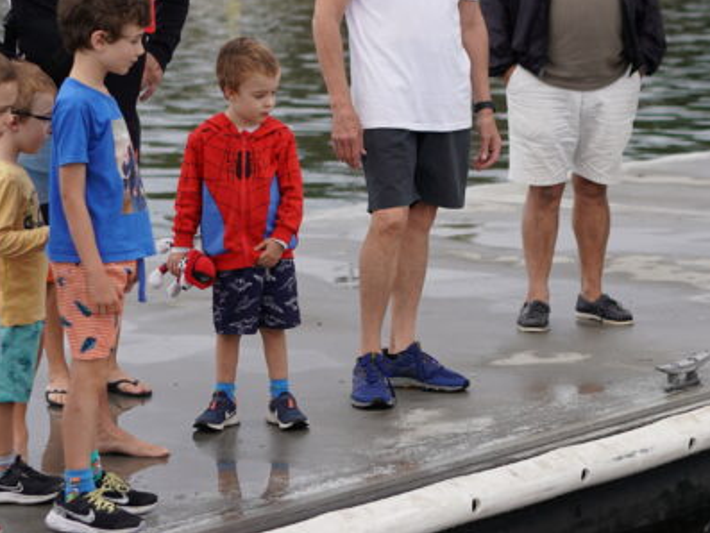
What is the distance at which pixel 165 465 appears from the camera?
7.16 metres

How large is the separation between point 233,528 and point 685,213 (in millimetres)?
5930

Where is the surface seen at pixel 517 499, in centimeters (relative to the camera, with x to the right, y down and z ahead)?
(51, 73, 690)

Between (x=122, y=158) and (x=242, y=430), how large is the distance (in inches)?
47.6

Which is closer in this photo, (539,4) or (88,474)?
(88,474)

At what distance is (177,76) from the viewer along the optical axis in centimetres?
2469

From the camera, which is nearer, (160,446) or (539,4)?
(160,446)

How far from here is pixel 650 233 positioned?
11304 mm

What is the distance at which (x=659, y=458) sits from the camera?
24.2 ft

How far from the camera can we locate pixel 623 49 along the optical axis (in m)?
8.79

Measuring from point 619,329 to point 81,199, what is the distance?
3102mm

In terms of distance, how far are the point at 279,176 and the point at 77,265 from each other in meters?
0.85

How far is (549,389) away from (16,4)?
7.61 ft

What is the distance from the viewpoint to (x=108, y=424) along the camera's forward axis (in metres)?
7.22

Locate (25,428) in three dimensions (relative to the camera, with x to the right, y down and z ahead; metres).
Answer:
(-1.05, 0.52, 7.22)

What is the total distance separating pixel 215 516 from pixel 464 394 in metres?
1.64

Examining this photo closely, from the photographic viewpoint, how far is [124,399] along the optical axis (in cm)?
799

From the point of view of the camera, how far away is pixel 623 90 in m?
8.83

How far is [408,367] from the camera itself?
804 centimetres

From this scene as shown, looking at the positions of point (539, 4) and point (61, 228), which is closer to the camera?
point (61, 228)

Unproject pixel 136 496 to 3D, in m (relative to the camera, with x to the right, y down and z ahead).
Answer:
(-0.65, 0.69, 6.68)
